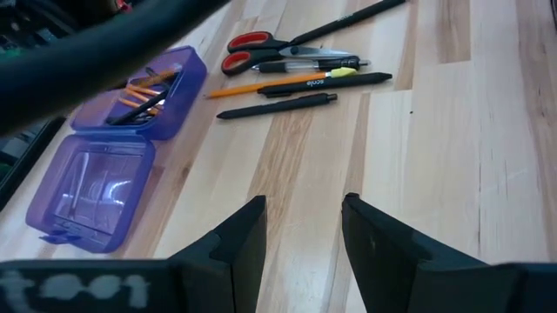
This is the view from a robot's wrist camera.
What's the lateral misalignment of the orange pencil @ (341,72) relative to the jaws?
Maybe 5.1 centimetres right.
Tell me the gap between the fingertips and the black pen @ (319,99).
About 18.8 centimetres.
To aim at the orange pencil @ (341,72), must I shift up or down in what my camera sees?
Looks like up.
